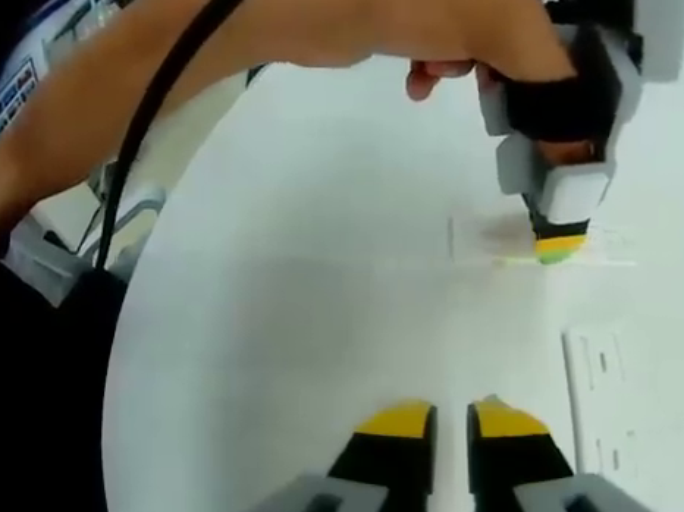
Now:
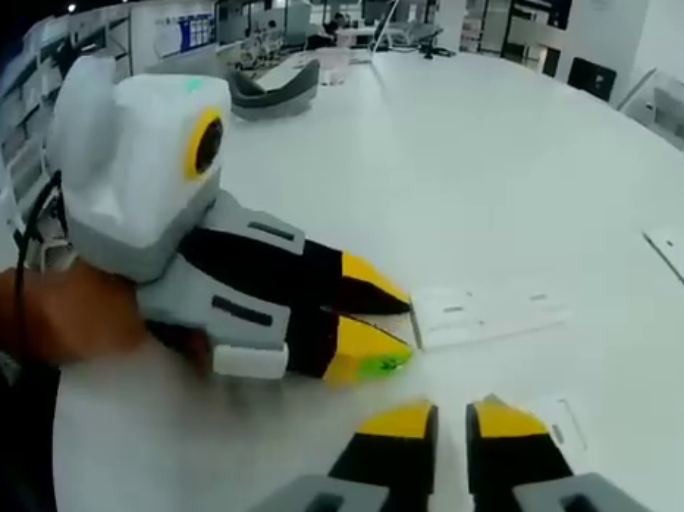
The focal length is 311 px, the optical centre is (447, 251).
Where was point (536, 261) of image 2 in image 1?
[610, 209]
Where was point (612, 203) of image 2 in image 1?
out of view
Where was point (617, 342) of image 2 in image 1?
[667, 300]
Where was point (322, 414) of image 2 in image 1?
[404, 309]
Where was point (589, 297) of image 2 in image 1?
[651, 252]
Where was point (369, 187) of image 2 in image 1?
[464, 114]
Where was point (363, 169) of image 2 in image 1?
[458, 97]
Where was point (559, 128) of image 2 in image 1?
[647, 89]
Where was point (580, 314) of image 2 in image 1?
[641, 265]
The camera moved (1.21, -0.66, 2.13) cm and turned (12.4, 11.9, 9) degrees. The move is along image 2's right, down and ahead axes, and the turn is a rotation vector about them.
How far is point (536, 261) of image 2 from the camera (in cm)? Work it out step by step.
In image 1: (610, 209)
Lens distortion: too large to triangulate
Depth by eye ≈ 22.6 cm
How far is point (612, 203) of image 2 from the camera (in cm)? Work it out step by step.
In image 1: out of view, so can't triangulate
Depth by eye ≈ 32.2 cm
